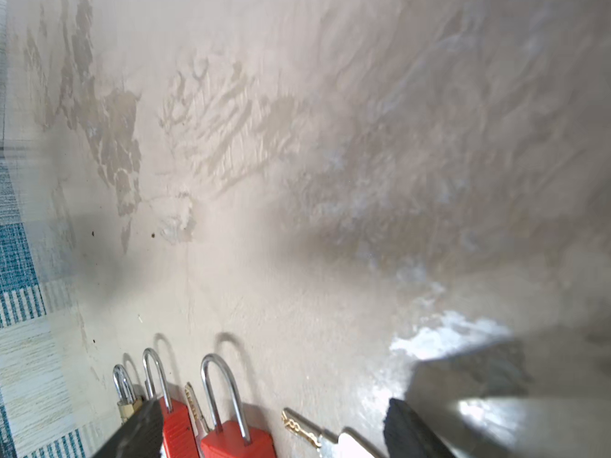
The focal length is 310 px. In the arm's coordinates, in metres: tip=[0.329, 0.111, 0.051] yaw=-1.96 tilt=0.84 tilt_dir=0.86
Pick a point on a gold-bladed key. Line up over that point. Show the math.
Gold-bladed key: pixel (348, 450)
Where the gripper would land: (335, 372)
Gap right in the image ≈ 0.006 m
Gap up in the image ≈ -0.029 m
Image right, in the arm's axes = (cos(yaw), sin(yaw)) = (cos(-1.96), sin(-1.96)) = (-0.379, -0.925)
Image up, in the arm's axes = (-sin(yaw), cos(yaw)) = (0.925, -0.379)
Move = gap right × image right + gap up × image up = 0.006 × (-0.379, -0.925) + (-0.029) × (0.925, -0.379) = (-0.029, 0.005) m
Target = tip + move = (0.329, 0.111) + (-0.029, 0.005) = (0.300, 0.116) m
Distance to move = √((-0.029)² + 0.005²) = 0.029 m
Lined up before moving (within 0.02 m)? 0.029 ≥ 0.02, so no
